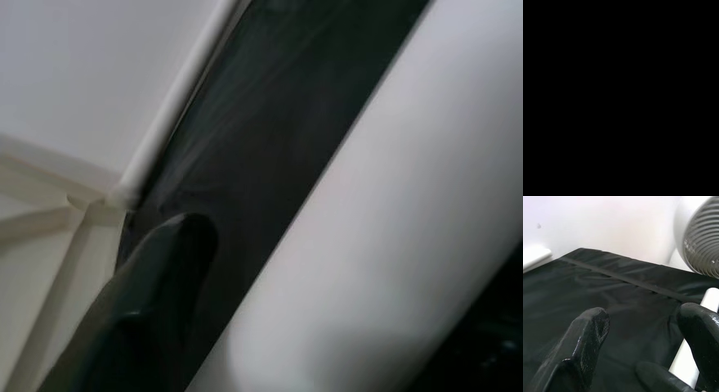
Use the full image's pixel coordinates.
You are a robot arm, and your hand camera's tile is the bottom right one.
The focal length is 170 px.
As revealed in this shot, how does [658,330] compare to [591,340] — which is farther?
[658,330]

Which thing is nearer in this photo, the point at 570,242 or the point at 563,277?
the point at 563,277

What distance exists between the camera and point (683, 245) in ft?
1.23

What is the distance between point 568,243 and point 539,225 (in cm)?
10.8

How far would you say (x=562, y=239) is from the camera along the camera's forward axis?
1.792 feet

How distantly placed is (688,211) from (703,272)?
15.3 centimetres

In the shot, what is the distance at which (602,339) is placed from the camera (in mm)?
92

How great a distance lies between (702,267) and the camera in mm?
394

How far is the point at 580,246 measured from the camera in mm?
612

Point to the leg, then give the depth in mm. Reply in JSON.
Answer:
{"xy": [701, 326], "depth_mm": 71}

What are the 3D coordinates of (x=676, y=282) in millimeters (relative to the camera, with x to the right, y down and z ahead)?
(128, -26, 371)

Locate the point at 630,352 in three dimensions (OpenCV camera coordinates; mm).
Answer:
(14, 87, 244)

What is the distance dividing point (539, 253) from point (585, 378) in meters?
0.51

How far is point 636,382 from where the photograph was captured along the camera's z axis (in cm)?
21.0

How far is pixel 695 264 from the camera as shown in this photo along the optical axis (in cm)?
39.3

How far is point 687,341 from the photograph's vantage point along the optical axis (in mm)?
85

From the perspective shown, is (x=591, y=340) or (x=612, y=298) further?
(x=612, y=298)

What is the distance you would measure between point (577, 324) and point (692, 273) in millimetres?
384
